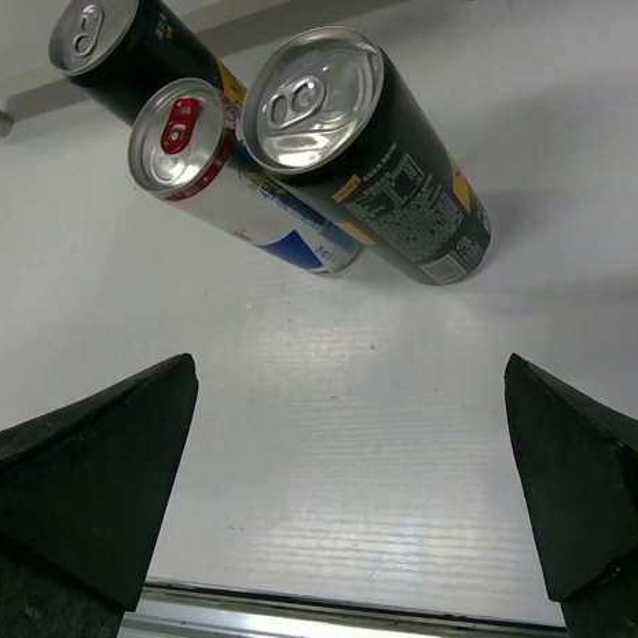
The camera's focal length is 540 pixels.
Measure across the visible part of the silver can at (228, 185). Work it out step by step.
Real size ~ 12.7 cm
Opposite edges: (146, 103), (315, 272)
Apparent size = sqrt((315 - 146)**2 + (272 - 103)**2) = 239 px
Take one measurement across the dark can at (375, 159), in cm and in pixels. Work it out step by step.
Real size ~ 5.1 cm
Opposite edges: (331, 219), (417, 103)
Apparent size = sqrt((417 - 331)**2 + (219 - 103)**2) = 144 px
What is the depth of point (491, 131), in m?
0.306
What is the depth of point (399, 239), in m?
0.227
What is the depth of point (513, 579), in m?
0.258
